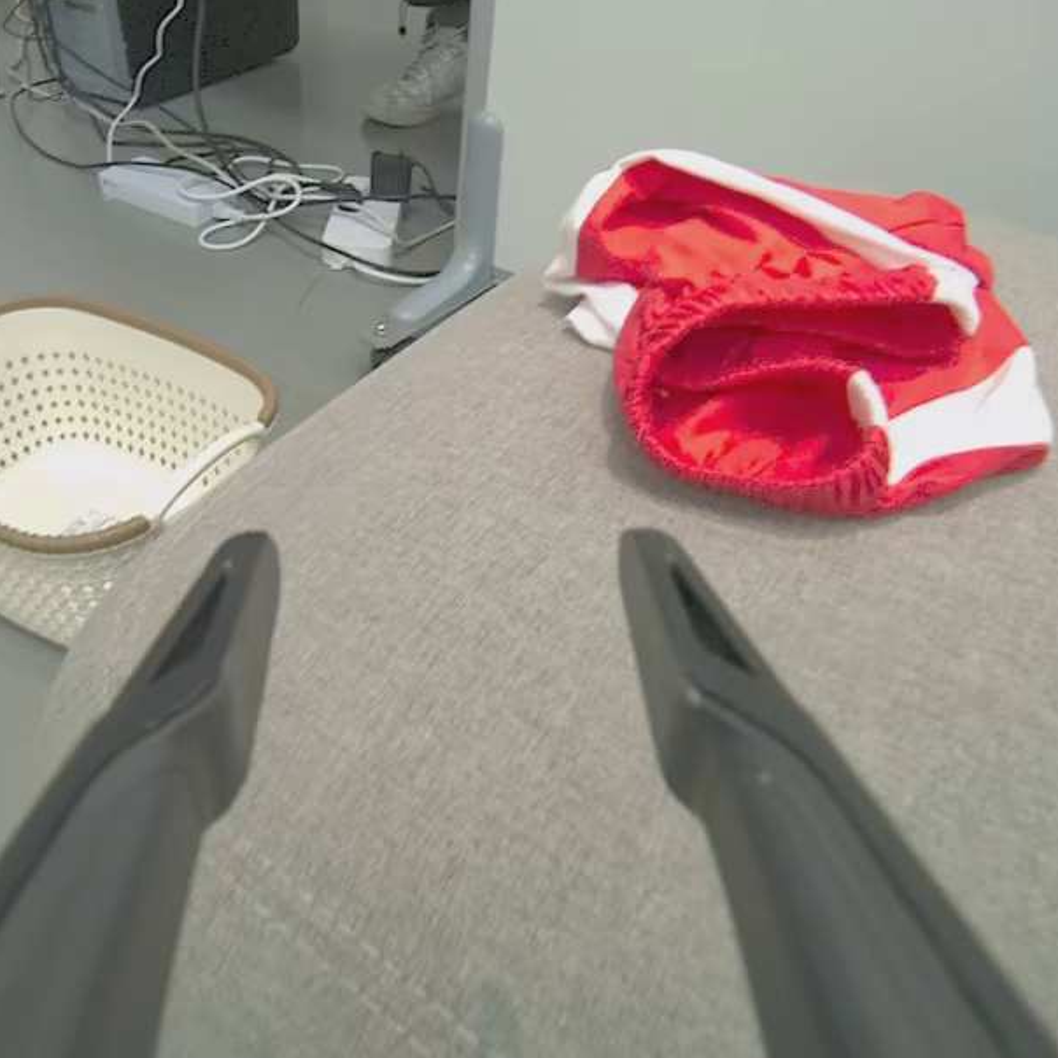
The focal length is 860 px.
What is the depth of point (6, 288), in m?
1.01
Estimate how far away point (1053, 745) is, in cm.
19.1
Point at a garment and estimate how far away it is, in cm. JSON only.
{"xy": [829, 391], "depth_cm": 24.8}
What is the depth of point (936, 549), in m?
0.23
